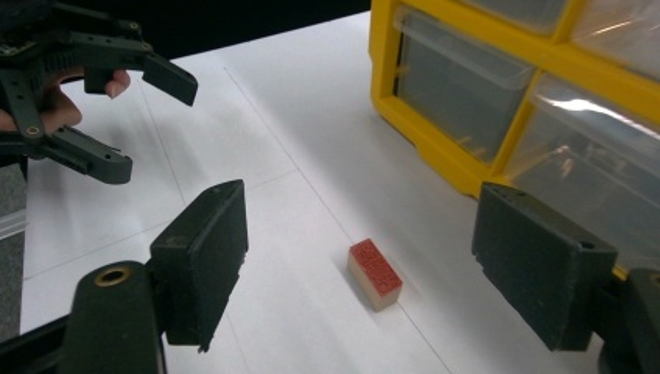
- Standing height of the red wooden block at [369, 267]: 2.4 cm
